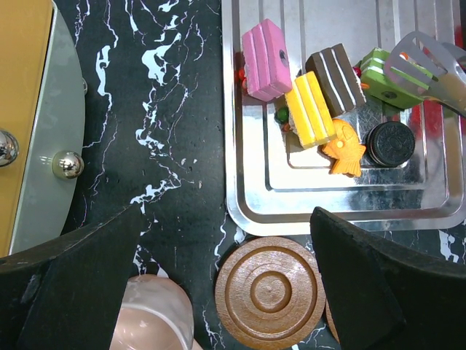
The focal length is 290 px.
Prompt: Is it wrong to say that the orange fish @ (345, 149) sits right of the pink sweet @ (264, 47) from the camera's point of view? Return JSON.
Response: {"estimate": "no"}

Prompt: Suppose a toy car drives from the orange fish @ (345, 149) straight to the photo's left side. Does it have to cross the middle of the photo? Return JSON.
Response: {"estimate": "yes"}

